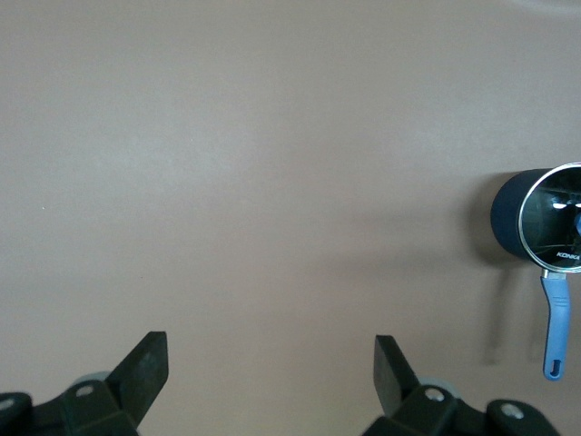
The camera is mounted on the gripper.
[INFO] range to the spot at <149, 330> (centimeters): 64
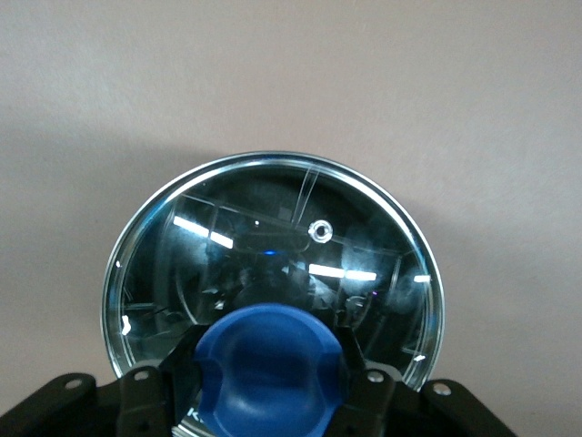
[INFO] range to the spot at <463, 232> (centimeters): 26
